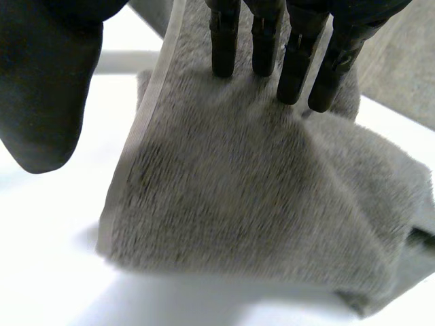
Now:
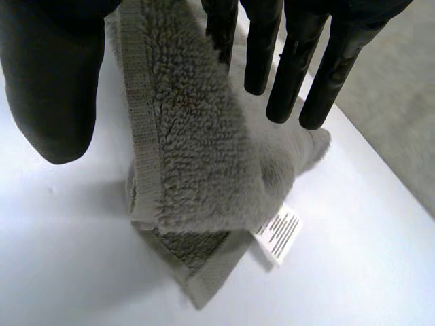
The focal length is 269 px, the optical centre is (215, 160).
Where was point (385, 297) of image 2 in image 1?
out of view
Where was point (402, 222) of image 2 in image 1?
[422, 144]
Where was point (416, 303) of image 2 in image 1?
out of view
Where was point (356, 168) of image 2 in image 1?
[369, 117]
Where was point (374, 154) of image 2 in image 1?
[374, 103]
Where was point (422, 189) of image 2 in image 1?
[423, 115]
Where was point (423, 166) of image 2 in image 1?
[416, 97]
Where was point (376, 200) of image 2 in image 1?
[396, 135]
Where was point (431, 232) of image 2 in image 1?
out of view
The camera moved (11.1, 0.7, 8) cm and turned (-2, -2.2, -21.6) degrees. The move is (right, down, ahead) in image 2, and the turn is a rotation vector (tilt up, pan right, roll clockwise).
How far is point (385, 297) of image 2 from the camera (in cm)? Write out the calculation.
Same point in image 1: out of view, so can't triangulate
Depth by eye ≈ 29.9 cm
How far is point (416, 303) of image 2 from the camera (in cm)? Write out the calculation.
Same point in image 1: out of view, so can't triangulate
Depth by eye ≈ 31.6 cm
